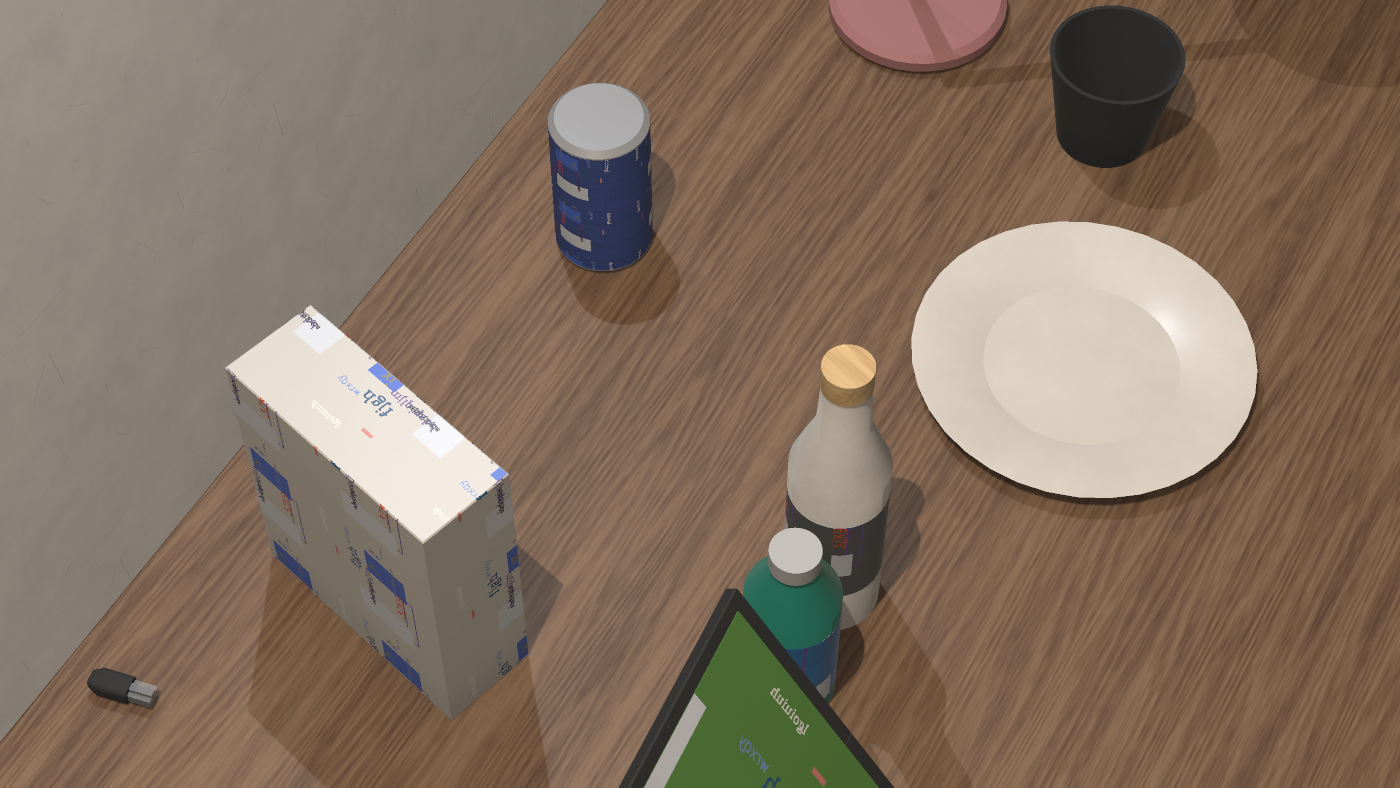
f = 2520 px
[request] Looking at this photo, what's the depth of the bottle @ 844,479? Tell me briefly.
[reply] 1.42 meters or so.
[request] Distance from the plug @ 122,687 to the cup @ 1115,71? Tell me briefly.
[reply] Best guess: 0.80 meters.
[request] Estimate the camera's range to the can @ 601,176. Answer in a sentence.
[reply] The camera is 1.62 meters from the can @ 601,176.
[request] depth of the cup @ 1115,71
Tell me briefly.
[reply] About 1.77 meters from the camera.
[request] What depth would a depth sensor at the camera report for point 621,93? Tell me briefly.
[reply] About 1.63 meters.
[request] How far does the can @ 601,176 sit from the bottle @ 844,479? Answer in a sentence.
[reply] They're about 0.31 meters apart.
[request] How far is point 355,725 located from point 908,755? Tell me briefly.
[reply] Estimated: 0.33 meters.
